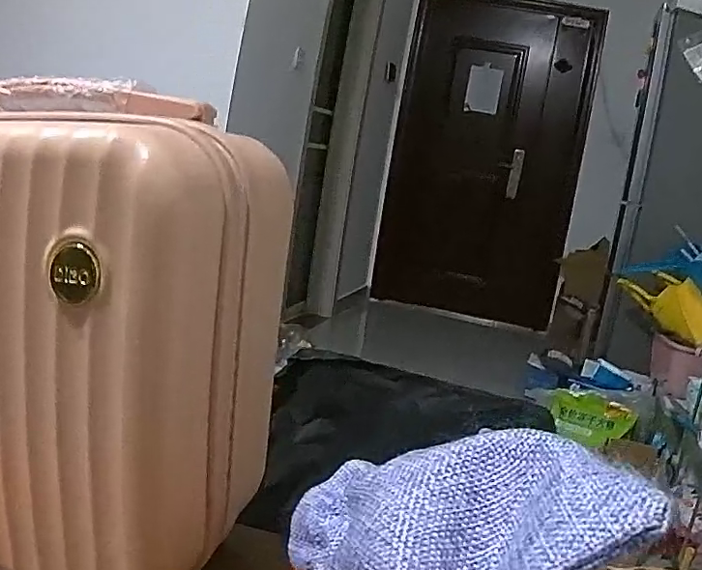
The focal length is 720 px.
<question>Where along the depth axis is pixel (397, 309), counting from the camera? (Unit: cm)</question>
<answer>475.3 cm</answer>
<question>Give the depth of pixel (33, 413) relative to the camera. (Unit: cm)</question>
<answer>30.1 cm</answer>
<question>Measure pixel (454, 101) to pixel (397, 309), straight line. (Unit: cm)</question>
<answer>141.5 cm</answer>
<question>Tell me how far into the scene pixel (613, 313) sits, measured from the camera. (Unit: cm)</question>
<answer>271.8 cm</answer>
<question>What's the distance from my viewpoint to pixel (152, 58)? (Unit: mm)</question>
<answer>2629 mm</answer>
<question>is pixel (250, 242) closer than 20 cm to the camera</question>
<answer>nope</answer>
